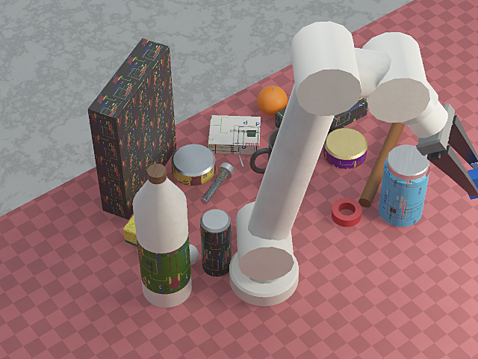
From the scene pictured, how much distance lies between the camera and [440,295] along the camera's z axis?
200.5cm

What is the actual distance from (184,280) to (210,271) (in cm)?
7.9

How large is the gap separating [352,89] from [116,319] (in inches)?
25.18

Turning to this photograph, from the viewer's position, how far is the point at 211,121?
2.26m

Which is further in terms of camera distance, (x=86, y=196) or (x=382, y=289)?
(x=86, y=196)

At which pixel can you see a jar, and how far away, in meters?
(403, 186), 2.019 meters

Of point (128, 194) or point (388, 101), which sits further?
point (128, 194)

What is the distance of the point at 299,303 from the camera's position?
2.00 metres

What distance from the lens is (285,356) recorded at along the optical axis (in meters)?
1.92

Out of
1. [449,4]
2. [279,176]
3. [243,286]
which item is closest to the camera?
[279,176]

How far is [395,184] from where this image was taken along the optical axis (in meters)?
2.02

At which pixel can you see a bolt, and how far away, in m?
[223,174], 2.170 m

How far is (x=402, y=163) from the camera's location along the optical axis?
2018 mm

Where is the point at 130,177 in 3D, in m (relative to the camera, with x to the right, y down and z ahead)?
(-0.199, -0.003, 2.066)

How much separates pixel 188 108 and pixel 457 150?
1692 millimetres

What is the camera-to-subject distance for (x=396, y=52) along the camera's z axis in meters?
1.70

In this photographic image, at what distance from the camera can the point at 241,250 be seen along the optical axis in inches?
75.04

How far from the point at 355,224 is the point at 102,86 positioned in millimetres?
1594

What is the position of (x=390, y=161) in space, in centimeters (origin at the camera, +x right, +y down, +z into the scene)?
(27.2, -3.3, 202.2)
